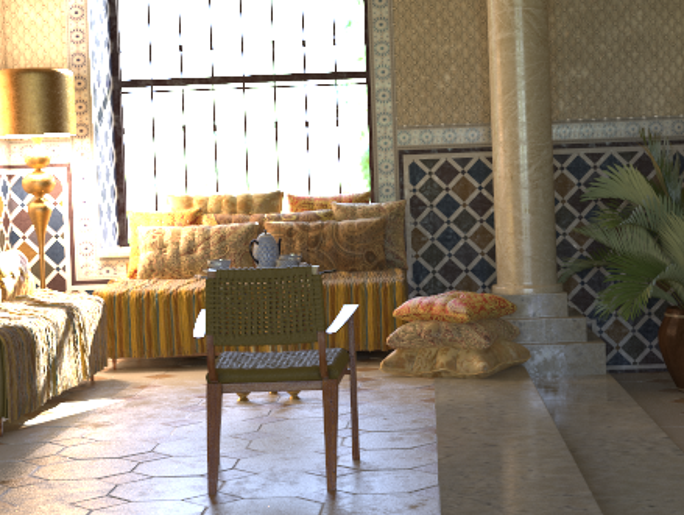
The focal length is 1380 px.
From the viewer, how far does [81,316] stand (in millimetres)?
11319

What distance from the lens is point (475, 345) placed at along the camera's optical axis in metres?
11.3

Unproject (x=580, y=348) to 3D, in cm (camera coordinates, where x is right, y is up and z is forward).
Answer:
(217, -83, 1250)

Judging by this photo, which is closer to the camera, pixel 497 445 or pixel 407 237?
pixel 497 445

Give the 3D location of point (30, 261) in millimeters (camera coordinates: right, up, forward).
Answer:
(-3139, -35, 14068)

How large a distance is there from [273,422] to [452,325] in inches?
92.1

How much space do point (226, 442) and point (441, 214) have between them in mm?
5370

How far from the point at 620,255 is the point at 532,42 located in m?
2.16

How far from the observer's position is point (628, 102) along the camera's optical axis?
536 inches

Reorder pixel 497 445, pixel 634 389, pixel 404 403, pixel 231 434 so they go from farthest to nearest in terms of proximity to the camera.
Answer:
1. pixel 634 389
2. pixel 404 403
3. pixel 231 434
4. pixel 497 445

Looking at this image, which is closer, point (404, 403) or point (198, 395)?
point (404, 403)

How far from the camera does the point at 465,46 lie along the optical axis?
13.7 metres

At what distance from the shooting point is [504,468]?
7805 millimetres

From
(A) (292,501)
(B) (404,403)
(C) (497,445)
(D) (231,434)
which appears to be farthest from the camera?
(B) (404,403)

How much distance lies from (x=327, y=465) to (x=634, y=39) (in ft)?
24.7

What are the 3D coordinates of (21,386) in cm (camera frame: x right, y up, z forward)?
(-221, -88, 963)

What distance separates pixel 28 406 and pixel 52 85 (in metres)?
4.09

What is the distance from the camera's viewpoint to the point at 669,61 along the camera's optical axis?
13565 millimetres

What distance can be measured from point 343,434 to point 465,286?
4988mm

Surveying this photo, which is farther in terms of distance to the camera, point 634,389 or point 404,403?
point 634,389

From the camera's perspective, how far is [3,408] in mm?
9450

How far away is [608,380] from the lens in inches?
478

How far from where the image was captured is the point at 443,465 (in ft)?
26.1
